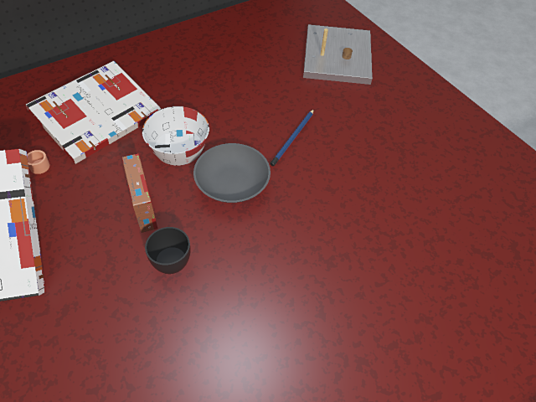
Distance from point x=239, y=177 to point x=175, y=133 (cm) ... 14.1
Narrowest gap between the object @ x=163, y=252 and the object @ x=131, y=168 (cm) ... 3.0
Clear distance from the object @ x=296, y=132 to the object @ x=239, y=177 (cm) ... 1.9
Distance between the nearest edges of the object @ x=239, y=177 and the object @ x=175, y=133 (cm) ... 0.8
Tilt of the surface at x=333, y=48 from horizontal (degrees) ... 0
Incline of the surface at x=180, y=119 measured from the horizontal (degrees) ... 72
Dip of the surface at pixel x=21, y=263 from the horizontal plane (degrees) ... 35
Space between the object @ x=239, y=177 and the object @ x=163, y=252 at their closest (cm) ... 7.6
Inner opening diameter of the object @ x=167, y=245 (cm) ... 5.3
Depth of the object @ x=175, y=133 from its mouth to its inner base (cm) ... 3.9
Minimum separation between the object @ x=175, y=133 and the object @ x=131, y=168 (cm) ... 3.4
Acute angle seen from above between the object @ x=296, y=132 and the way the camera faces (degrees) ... 26
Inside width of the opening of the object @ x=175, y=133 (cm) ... 9.9
